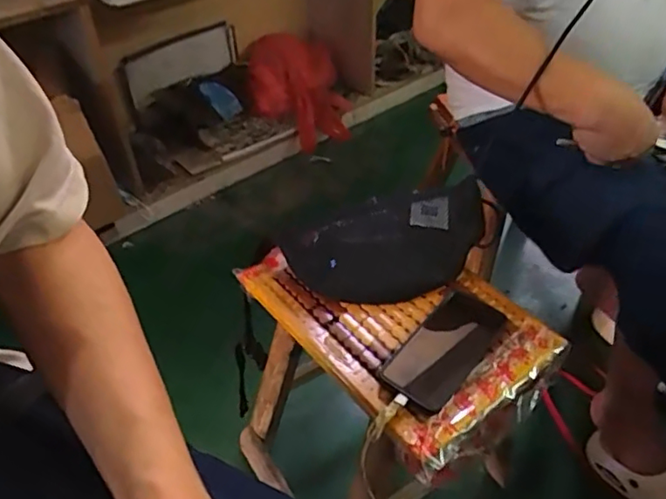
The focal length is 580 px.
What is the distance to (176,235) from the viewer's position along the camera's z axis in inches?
62.87

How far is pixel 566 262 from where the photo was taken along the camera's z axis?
90.0cm

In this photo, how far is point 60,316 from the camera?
369 millimetres

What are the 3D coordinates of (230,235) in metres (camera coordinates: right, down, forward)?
(-0.276, -0.037, 1.576)

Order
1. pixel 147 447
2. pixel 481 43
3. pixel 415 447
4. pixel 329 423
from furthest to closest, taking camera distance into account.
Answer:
1. pixel 329 423
2. pixel 481 43
3. pixel 415 447
4. pixel 147 447

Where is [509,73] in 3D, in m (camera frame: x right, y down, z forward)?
(0.207, -0.206, 0.684)

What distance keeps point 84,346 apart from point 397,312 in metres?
0.44

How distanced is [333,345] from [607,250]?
425 mm

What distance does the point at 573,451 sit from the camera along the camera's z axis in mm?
1065

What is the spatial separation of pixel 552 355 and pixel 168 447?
50.0cm

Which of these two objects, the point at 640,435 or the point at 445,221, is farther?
the point at 640,435

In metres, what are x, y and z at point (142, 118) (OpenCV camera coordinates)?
(-0.550, -0.380, 1.684)

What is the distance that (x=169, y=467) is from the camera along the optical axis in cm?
33.7

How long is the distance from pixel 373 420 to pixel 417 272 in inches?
8.03

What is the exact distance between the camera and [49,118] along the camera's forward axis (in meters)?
0.38

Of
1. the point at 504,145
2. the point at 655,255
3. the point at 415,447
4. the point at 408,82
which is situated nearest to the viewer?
the point at 415,447

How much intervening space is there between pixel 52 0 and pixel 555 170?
1.02 m

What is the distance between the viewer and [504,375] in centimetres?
66.0

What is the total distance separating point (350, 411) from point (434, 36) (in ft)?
2.38

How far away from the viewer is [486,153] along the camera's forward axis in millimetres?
955

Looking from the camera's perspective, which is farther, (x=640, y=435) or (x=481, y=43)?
(x=640, y=435)

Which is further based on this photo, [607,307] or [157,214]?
[157,214]

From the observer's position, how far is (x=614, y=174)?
0.78m
